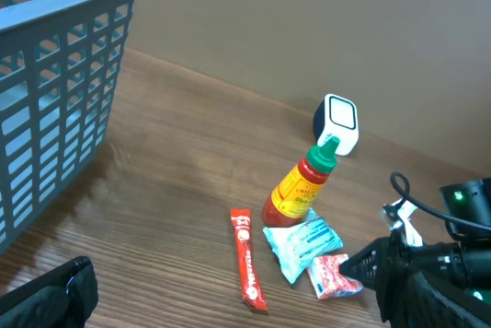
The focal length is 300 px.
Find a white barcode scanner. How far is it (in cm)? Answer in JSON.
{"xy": [335, 116], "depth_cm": 68.7}
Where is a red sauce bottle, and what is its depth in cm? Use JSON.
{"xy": [291, 197], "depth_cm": 43.4}
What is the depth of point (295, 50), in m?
0.70
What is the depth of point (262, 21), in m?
0.66
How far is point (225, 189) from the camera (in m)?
0.51
